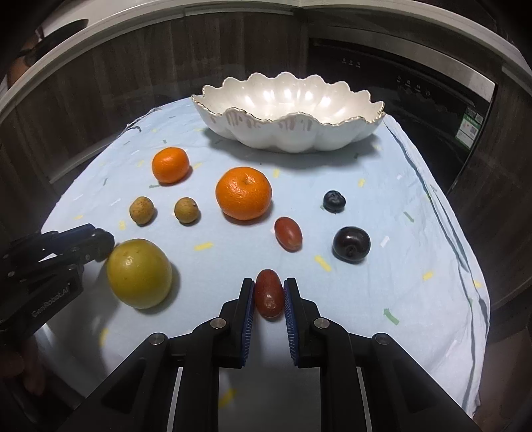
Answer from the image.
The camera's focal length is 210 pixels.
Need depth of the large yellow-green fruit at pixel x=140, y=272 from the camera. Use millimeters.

Estimated at 103 millimeters.

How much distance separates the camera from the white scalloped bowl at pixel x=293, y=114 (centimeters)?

It's roughly 16.3 centimeters from the lens.

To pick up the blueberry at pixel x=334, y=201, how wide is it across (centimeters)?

About 2.1 centimeters.

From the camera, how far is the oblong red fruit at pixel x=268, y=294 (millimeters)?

About 112 millimeters from the camera.

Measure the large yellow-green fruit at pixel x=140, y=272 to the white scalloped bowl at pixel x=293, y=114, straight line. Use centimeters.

I get 17.2 centimeters.

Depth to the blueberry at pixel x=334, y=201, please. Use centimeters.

The depth is 17.7 centimeters.

